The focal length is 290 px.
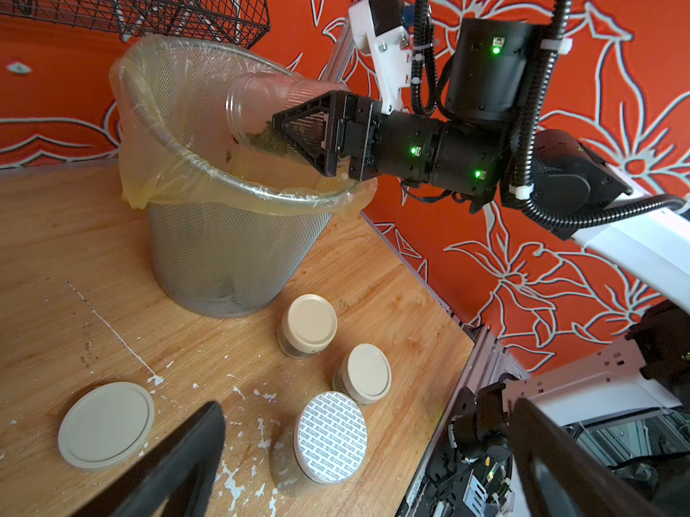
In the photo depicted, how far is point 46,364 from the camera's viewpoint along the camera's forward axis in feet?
1.18

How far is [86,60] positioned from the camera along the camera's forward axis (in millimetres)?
441

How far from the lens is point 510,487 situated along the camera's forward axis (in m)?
0.53

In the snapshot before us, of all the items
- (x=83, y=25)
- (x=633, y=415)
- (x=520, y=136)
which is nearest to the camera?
(x=520, y=136)

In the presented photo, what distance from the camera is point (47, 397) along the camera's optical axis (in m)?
0.34

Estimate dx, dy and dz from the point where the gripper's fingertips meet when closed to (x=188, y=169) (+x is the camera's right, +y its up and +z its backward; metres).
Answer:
(-0.136, 0.118, -0.154)

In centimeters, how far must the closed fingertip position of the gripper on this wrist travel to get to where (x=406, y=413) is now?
48.5

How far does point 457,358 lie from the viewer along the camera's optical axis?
2.148ft

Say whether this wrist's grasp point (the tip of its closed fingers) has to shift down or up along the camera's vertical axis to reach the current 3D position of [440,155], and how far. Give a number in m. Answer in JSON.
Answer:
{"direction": "up", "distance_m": 0.134}

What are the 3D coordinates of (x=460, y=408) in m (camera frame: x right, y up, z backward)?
(0.235, -0.281, -0.576)

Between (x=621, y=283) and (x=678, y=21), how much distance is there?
41.8 centimetres

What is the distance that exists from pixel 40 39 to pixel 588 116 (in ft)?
2.76

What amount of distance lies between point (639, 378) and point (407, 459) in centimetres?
33.6

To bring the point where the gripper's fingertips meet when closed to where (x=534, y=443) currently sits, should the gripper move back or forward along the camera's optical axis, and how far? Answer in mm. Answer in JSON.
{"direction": "back", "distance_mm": 17}

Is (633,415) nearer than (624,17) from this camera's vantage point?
Yes

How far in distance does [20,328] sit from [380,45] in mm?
496

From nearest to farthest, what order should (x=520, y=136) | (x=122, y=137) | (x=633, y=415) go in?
(x=520, y=136) → (x=122, y=137) → (x=633, y=415)

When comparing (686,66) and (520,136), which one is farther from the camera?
(686,66)

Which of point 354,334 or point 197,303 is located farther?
point 354,334

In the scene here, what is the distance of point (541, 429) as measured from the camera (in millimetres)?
77

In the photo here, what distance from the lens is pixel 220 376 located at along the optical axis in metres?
0.43

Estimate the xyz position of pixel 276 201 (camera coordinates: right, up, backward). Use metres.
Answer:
(-0.063, 0.050, -0.275)

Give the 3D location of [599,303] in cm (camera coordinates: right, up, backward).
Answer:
(54.7, -8.9, -58.8)

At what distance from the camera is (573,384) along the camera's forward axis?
0.37 m

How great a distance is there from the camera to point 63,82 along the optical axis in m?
0.44

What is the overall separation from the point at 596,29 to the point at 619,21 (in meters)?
0.03

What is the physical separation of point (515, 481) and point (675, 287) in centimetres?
48.3
